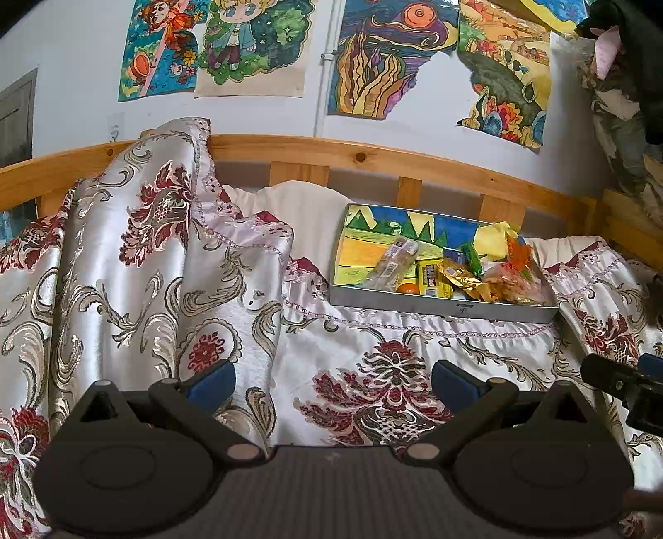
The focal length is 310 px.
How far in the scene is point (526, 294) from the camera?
1.232 ft

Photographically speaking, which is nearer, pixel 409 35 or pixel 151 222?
pixel 151 222

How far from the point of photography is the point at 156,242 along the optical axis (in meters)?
0.265

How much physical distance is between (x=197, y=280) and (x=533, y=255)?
58.9 cm

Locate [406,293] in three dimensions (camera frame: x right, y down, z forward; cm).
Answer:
(9.4, 0.7, 39.1)

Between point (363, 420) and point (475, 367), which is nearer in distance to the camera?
point (363, 420)

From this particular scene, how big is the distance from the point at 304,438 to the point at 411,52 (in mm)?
711

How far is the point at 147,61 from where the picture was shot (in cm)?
50.0

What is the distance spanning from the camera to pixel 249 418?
179 mm

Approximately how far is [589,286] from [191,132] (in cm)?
75.7

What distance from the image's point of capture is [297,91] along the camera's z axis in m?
0.556

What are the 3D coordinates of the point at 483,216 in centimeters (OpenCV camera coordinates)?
(32.4, -15.4, 59.8)

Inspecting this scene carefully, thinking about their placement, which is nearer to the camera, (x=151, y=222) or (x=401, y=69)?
(x=151, y=222)

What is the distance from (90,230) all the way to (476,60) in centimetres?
76.8

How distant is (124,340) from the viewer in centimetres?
21.2

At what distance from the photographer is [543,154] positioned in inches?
22.67

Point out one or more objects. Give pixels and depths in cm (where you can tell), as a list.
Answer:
- small orange fruit [408, 289]: 40.1 cm
- yellow box [431, 282]: 43.3 cm
- floral satin cover [124, 257]: 26.7 cm
- clear packet [394, 263]
- grey metal tray [439, 307]: 39.4 cm
- wooden bed rail [332, 154]: 56.1 cm

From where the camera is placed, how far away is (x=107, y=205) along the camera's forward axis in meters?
0.272
